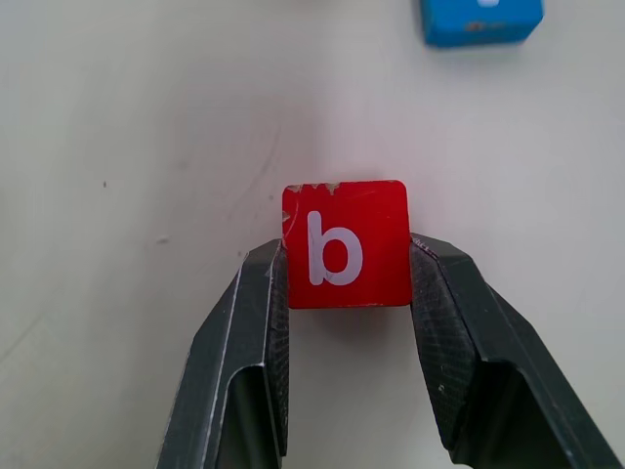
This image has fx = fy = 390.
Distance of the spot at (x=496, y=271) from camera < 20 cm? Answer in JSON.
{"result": true}
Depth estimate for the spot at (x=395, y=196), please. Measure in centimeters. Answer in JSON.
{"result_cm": 9.5}
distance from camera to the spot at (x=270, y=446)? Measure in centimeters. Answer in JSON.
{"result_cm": 6.7}
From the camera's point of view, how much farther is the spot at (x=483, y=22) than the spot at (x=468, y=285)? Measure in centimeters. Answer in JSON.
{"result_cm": 3.8}
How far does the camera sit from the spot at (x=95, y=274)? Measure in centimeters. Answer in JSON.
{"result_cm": 11.1}
